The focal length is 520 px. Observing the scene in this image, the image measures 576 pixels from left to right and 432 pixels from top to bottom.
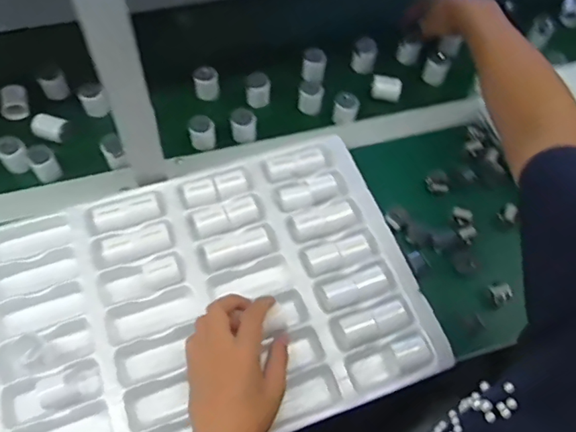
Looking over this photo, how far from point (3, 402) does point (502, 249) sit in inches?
22.05

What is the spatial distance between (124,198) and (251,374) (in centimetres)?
26.4

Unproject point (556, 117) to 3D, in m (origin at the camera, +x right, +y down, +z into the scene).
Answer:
(0.256, -0.094, 0.492)

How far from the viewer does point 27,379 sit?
512 millimetres

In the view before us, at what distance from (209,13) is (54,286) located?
21.34 inches

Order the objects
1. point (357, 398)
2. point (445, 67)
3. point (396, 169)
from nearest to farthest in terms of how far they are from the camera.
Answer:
point (357, 398)
point (396, 169)
point (445, 67)

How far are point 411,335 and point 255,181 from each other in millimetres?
255

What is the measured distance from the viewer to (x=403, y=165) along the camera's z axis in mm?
679

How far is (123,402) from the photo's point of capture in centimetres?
49.9

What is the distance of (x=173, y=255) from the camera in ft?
1.890

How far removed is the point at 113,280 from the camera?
0.558m

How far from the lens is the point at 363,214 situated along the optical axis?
617mm

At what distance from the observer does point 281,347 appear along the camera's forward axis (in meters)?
0.520

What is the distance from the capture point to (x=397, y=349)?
1.730 feet

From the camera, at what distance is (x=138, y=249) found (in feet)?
1.886

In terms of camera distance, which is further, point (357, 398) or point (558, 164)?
point (357, 398)

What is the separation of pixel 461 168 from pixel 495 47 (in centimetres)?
16.1

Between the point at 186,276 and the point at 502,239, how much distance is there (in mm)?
375

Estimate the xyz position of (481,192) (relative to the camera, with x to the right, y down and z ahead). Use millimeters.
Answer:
(240, -29, 643)

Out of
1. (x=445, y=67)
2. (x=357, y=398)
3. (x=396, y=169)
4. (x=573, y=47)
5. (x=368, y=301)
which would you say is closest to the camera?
(x=357, y=398)

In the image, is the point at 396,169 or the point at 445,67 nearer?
the point at 396,169

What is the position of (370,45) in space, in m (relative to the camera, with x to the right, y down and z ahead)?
(0.121, -0.249, 0.754)

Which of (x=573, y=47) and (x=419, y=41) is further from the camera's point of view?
(x=573, y=47)
